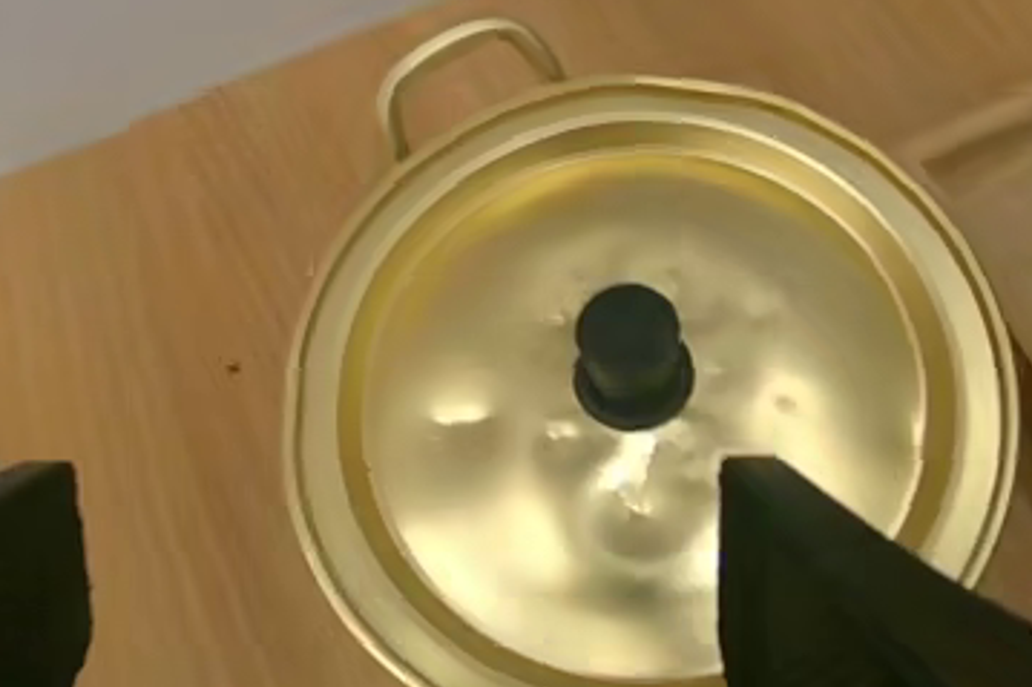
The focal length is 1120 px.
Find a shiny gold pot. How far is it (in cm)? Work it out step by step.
Location: (470, 452)
Endpoints: (309, 310), (994, 538)
Span in pixels = √((994 - 309)² + (538 - 310)²) = 722 px
Real span ≈ 16.7 cm
Distance from the camera = focal length × real span / span in pixels = 1120 × 16.7 / 722 = 25.9 cm
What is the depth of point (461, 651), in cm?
24.0
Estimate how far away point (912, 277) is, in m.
0.266
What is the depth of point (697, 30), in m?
0.403
